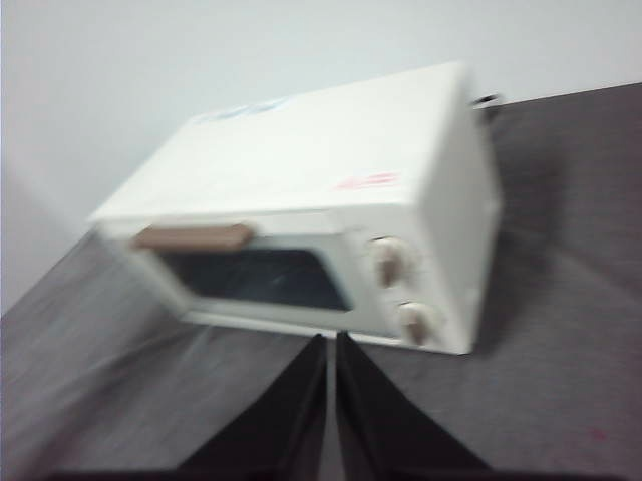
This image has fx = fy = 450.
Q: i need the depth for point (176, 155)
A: approximately 50 centimeters
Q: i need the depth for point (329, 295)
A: approximately 42 centimeters
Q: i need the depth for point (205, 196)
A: approximately 40 centimeters
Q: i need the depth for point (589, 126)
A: approximately 60 centimeters
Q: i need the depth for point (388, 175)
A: approximately 32 centimeters
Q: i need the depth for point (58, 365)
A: approximately 65 centimeters
